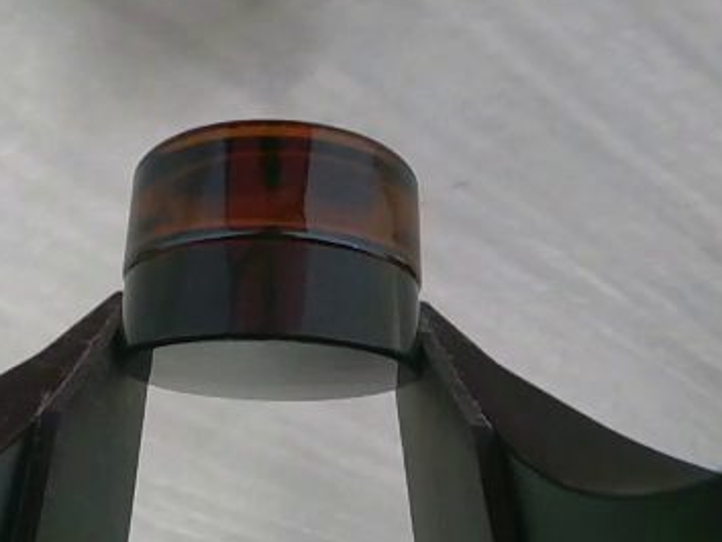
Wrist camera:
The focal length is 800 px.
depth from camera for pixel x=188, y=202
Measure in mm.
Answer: 117 mm.
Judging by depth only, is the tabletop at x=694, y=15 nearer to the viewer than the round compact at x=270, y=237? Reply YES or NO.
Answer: NO.
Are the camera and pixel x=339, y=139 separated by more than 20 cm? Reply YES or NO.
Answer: NO.
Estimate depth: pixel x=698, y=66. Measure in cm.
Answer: 20.7 cm.
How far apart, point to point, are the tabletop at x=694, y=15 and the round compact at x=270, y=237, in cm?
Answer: 13.9 cm.
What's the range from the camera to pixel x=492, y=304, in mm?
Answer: 240 mm.
